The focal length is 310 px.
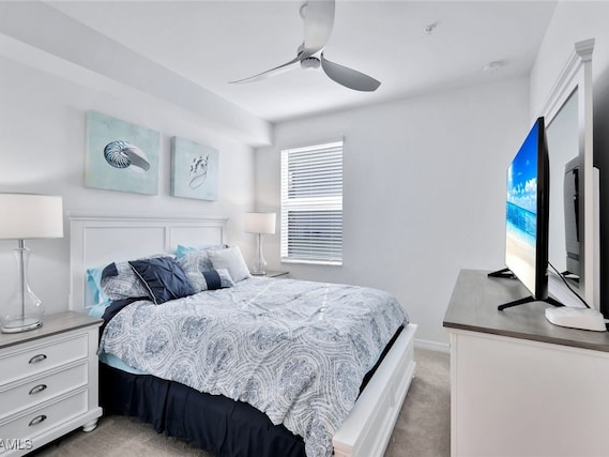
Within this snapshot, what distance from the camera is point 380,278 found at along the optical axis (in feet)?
11.9

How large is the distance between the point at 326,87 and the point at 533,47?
172 cm

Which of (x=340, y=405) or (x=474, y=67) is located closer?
(x=340, y=405)

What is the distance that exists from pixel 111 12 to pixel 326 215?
281 centimetres

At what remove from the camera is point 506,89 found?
301cm

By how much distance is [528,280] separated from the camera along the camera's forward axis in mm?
1283

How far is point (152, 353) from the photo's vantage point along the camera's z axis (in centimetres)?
194

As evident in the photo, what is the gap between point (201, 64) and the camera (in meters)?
2.71

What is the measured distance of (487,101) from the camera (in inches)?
122

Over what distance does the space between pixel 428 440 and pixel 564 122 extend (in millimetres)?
1873

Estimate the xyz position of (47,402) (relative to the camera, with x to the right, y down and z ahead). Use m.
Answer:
(-1.48, 1.01, 1.78)

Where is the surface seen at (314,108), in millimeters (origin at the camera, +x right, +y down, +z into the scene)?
(112, -1447, 3762)

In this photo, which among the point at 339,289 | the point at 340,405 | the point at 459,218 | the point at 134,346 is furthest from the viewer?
the point at 459,218

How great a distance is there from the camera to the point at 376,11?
205cm

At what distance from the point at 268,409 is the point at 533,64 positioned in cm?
336

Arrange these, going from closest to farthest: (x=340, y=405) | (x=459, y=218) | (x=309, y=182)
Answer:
(x=340, y=405) → (x=459, y=218) → (x=309, y=182)

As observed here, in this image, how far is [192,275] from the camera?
2689mm

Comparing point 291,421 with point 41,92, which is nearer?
point 291,421

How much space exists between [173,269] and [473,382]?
2.23 m

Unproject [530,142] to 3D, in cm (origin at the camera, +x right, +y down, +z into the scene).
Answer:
(91, -34, 126)

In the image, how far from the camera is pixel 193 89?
307cm

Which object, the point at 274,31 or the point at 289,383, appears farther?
the point at 274,31

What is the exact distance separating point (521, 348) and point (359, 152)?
304cm
